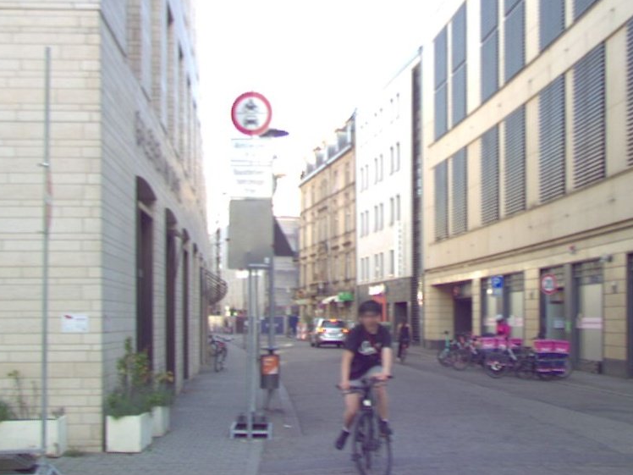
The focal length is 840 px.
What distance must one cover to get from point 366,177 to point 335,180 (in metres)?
9.45

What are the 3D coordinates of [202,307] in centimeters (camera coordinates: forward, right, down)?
(2869, -387, 233)

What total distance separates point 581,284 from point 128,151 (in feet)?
64.6

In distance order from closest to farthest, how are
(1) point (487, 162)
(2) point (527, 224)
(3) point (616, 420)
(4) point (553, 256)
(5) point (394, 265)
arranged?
(3) point (616, 420) < (4) point (553, 256) < (2) point (527, 224) < (1) point (487, 162) < (5) point (394, 265)

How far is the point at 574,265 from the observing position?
27635 millimetres

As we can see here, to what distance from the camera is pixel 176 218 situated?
715 inches

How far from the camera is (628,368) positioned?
2331cm

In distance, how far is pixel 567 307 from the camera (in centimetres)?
3014

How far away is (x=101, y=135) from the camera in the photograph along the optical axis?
9.95m

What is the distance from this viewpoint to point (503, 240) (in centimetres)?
3519

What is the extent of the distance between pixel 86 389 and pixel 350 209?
56.4 metres

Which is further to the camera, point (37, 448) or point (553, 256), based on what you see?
point (553, 256)

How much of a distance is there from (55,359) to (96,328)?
0.59m

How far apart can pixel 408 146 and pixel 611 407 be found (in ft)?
121

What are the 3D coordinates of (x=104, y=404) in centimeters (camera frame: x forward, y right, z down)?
(972, -246, 189)

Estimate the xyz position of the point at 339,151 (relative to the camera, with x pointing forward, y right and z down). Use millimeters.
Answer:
(70793, 1985, -6803)

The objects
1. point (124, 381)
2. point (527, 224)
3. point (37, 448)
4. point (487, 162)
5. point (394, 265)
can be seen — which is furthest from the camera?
point (394, 265)

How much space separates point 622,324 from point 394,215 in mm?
30957

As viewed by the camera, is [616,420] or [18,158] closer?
[18,158]

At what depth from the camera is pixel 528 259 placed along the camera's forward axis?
32121mm

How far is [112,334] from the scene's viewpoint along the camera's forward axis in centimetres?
1039

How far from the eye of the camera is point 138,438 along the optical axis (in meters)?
9.51

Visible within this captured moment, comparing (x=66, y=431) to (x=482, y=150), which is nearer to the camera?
(x=66, y=431)
